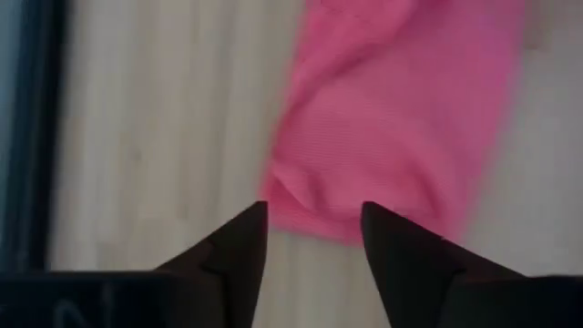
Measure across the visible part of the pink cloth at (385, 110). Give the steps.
True size ≈ 13.6 cm
Edge pixels: (289, 87), (494, 136)
Size in the image = √((494 − 289)² + (136 − 87)²) = 211 px
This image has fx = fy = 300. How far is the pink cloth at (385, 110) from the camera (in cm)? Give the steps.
Depth = focal length × true size / size in the image = 300 × 13.6 / 211 = 19.3 cm
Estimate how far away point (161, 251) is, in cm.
20.9
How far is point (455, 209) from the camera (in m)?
0.186
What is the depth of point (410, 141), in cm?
18.7
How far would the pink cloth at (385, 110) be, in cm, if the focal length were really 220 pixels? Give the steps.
Depth = focal length × true size / size in the image = 220 × 13.6 / 211 = 14.2 cm
